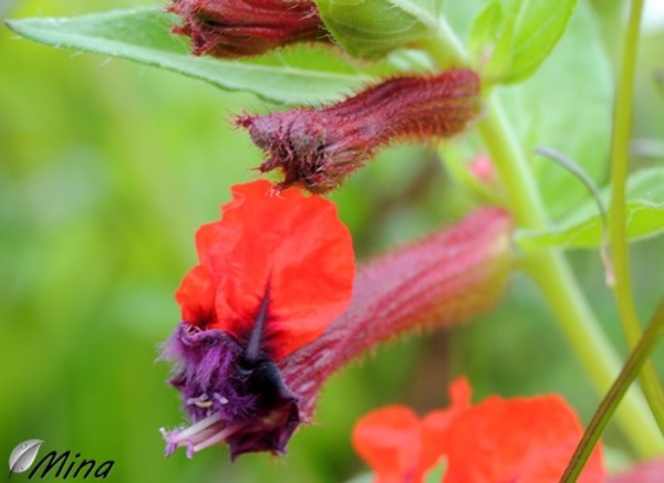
What distance is there between the red flower at top edge @ [269, 271] and the flower bud @ [362, 127]?
Answer:
Straight line: 1.0 cm.
Under 20 cm from the camera, the green leaf @ [176, 56]? (Y/N)
Answer:
Y.
Camera-to-green stem @ [564, 283] range?
Answer:
I'd say 11.6 cm.
So how far away from us is the hairy red flower tube @ [302, 311] in this picture?
Answer:
Looks like 9.5 cm.
What's the camera depth reading for the spot at pixel [308, 234]?
Answer:
Approximately 9.5 cm.
What is the distance between the camera and the red flower at top edge @ [269, 271]?
Answer:
9.5 cm.
Camera distance of the flower bud @ [362, 127]?
Answer:
It's roughly 9.4 cm from the lens.
